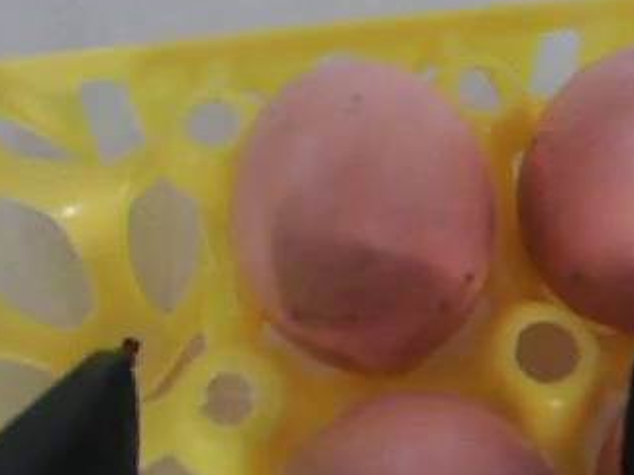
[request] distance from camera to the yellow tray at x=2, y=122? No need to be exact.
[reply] 18cm
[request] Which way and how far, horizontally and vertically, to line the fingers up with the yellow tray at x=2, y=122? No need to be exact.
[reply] left: 7cm; up: 1cm
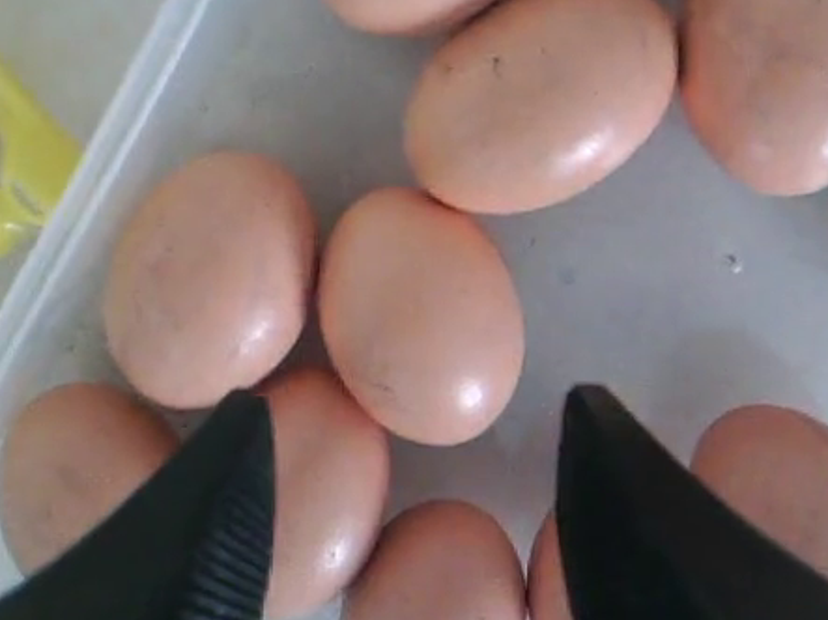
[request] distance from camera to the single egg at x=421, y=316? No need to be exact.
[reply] 17cm
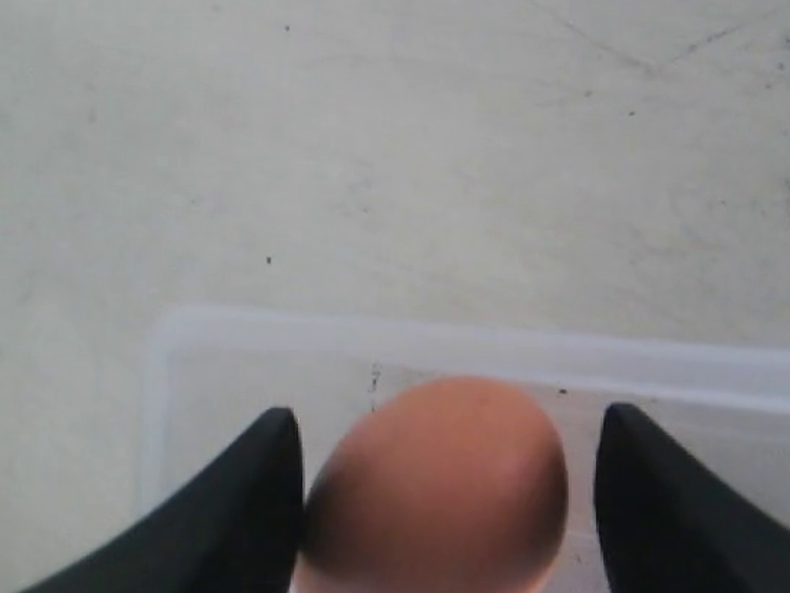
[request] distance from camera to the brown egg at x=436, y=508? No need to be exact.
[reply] 11cm
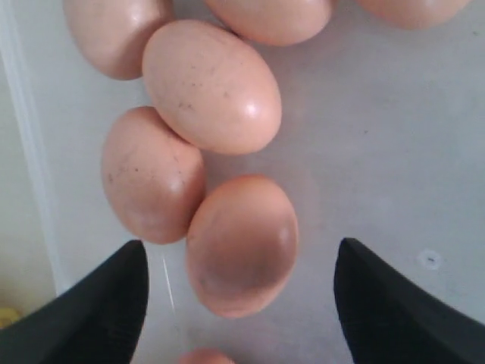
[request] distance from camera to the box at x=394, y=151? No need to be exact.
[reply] 15cm
